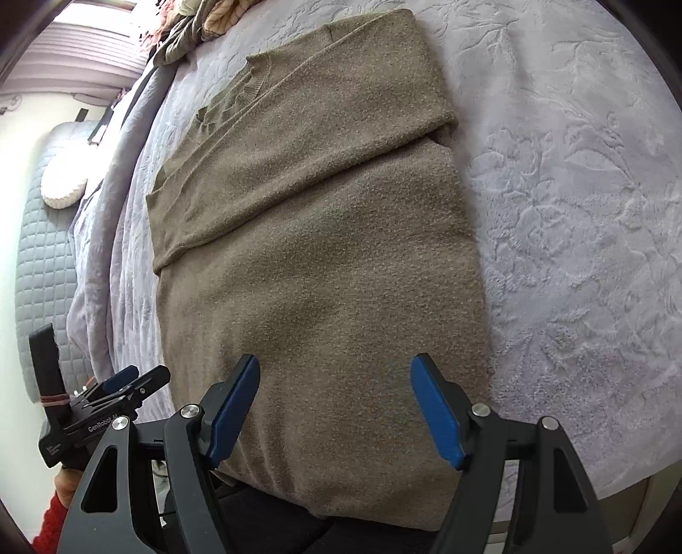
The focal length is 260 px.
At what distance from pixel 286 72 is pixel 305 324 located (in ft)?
0.842

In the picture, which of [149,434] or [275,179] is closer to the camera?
[149,434]

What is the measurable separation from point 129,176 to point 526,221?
728mm

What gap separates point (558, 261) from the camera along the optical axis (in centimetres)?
10.1

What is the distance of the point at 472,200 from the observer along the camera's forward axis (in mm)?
129

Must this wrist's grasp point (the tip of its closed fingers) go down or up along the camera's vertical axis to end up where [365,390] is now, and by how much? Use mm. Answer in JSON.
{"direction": "down", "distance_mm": 26}

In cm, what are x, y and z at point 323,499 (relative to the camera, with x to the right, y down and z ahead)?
(-0.9, 17.7, 17.2)

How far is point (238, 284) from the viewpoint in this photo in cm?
22.0

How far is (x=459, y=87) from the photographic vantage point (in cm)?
12.7

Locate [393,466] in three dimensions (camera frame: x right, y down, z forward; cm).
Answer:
(4.0, 11.8, 14.6)

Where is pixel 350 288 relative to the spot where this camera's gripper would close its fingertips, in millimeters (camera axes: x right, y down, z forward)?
(9, -39, 37)

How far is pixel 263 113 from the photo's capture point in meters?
0.207

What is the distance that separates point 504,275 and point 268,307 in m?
0.165

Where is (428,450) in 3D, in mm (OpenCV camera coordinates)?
(59, 99, 135)

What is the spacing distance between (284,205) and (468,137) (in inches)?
5.71

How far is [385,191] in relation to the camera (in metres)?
0.153

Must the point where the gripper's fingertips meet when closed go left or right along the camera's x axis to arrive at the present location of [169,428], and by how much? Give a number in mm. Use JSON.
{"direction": "left", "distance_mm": 51}

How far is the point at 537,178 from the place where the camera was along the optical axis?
107 mm

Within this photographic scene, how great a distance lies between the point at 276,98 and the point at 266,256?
157 mm

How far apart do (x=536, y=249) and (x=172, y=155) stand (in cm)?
46.1

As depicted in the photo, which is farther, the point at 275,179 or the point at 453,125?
the point at 275,179

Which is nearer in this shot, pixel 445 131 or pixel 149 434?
pixel 149 434

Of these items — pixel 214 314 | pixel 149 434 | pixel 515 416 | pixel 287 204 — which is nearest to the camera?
pixel 149 434

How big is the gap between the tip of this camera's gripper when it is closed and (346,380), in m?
0.042

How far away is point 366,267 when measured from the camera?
6.34 inches

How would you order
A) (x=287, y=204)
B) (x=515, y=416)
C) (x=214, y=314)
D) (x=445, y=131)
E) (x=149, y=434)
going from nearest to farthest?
(x=149, y=434) → (x=515, y=416) → (x=445, y=131) → (x=287, y=204) → (x=214, y=314)

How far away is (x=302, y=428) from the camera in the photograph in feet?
0.605
